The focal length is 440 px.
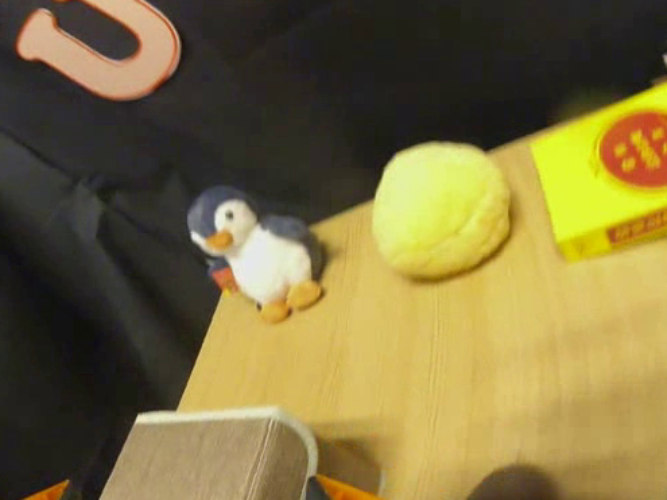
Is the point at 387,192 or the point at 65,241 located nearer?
the point at 387,192

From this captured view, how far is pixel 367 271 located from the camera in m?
0.635

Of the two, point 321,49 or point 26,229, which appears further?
point 26,229

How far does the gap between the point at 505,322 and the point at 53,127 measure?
1.046 metres

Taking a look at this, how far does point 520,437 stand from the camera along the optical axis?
34.0cm

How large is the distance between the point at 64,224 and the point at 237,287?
1.866ft

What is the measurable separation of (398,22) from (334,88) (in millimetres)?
178

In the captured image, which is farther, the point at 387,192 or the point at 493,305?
the point at 387,192

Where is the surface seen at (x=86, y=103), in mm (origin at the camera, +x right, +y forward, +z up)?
(-502, 811, 391)

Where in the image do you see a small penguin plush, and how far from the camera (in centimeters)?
(262, 254), 63.7 centimeters

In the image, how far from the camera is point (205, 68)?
70.6 cm

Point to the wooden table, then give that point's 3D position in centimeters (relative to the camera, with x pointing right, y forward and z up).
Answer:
(531,368), at (20.0, 38.7, -11.8)

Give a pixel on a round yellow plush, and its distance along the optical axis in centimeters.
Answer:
(441,209), 48.3 centimeters

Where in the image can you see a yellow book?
(646,163)

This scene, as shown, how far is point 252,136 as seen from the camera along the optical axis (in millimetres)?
819

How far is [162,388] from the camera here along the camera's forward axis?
0.989m

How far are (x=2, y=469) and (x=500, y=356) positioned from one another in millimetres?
908

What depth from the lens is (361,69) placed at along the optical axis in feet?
2.153

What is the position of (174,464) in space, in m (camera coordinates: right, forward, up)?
(-0.114, 0.288, -0.191)

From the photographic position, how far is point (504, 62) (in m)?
0.577

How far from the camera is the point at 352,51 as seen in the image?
0.634 m
